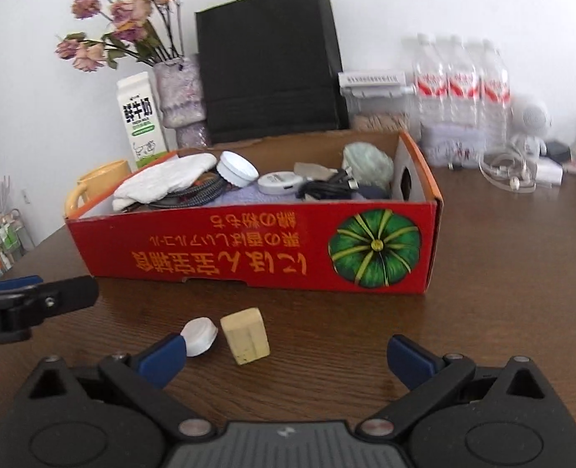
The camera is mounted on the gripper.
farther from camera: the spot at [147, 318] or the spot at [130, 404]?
spot at [147, 318]
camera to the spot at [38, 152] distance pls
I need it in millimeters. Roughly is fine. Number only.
990
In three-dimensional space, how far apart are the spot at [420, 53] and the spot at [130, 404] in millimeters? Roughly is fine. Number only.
620
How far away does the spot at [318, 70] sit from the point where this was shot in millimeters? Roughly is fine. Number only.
461
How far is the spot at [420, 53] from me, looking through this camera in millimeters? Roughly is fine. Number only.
464
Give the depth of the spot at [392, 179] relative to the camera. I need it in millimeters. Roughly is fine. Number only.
366
